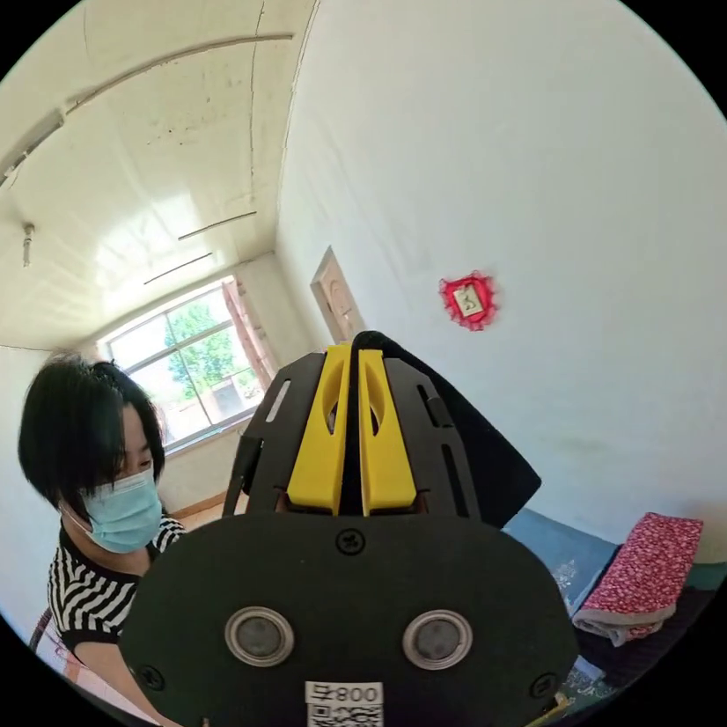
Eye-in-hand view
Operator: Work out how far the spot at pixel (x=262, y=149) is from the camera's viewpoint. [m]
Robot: Looks like 1.39 m.
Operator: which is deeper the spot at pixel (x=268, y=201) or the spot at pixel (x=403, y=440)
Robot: The spot at pixel (x=268, y=201) is more distant.
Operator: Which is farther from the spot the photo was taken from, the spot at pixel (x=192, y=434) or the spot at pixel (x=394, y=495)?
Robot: The spot at pixel (x=192, y=434) is deeper.
